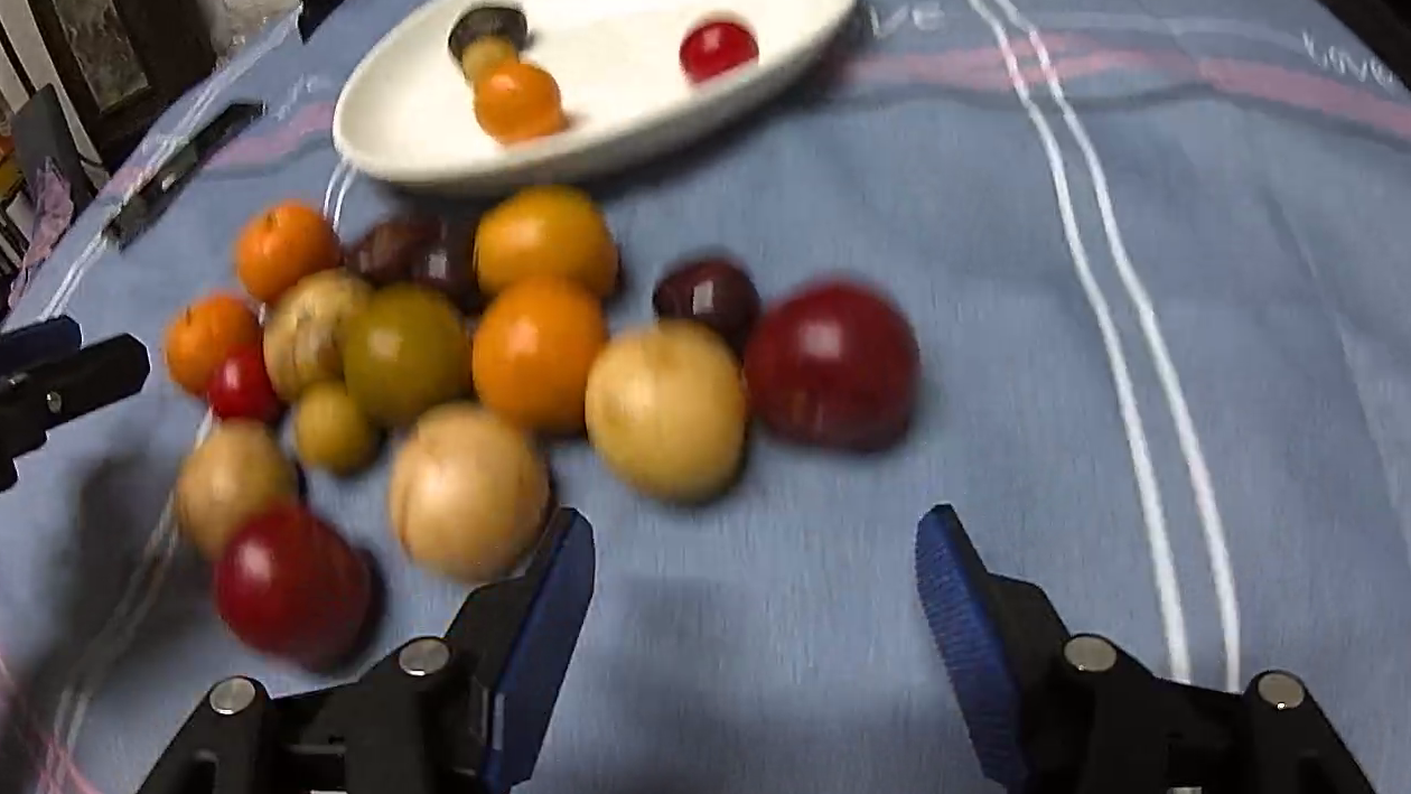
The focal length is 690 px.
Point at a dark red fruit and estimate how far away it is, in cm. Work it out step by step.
Position in the image: (832, 361)
Opposite edges: (746, 351), (918, 376)
Span in pixels = sqrt((918 - 746)^2 + (376 - 351)^2) = 174 px
True span ≈ 3.7 cm
Distance from the camera = focal length * true span / span in pixels = 690 * 3.7 / 174 = 14.7 cm
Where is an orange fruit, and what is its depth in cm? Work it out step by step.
Position in the image: (540, 336)
Opposite edges: (517, 425), (554, 278)
Span in pixels = sqrt((554 - 517)^2 + (425 - 278)^2) = 152 px
True span ≈ 3.7 cm
Distance from the camera = focal length * true span / span in pixels = 690 * 3.7 / 152 = 16.8 cm
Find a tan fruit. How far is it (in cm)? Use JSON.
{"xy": [472, 483], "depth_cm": 13.8}
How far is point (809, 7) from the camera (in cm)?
28.2
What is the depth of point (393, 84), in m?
0.30
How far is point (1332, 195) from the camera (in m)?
0.18
